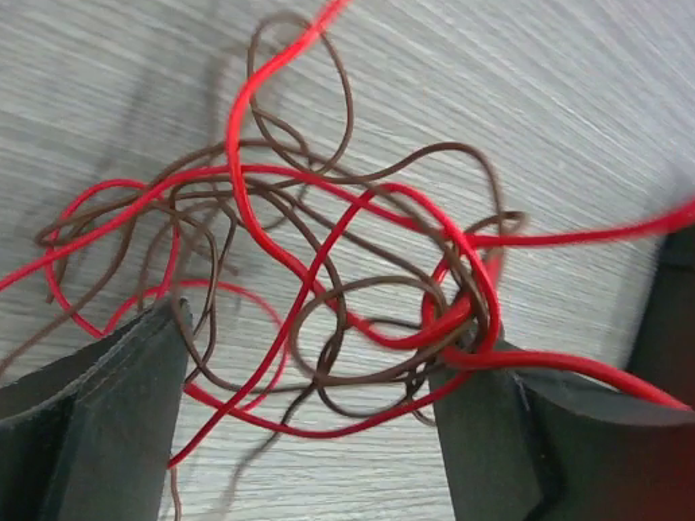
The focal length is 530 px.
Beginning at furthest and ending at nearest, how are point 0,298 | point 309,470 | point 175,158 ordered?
point 309,470
point 175,158
point 0,298

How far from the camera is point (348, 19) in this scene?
7.57 inches

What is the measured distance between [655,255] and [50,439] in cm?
38.2

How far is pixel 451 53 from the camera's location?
0.742 ft

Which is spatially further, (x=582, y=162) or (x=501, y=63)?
(x=582, y=162)

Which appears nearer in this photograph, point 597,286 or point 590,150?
point 590,150

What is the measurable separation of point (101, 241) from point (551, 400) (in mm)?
126

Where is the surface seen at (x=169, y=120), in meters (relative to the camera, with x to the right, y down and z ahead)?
(-0.054, -0.043, 0.157)

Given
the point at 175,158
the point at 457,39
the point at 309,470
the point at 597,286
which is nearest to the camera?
the point at 175,158

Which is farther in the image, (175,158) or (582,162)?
(582,162)

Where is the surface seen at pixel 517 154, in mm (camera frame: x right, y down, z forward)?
(82, -52, 261)

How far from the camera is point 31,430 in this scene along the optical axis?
6.6cm

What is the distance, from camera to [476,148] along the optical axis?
242mm

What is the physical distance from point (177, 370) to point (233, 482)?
0.229 ft

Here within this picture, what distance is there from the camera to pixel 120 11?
145 mm

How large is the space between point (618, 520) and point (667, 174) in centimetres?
35.7

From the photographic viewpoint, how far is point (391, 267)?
219 mm

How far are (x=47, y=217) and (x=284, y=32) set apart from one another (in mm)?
97

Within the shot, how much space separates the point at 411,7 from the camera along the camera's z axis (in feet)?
0.688

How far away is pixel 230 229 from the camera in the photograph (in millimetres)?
174

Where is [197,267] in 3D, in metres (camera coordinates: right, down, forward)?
(-0.049, 0.002, 0.168)

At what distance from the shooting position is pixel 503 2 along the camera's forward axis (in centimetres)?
24.2

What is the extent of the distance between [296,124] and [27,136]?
0.085 meters
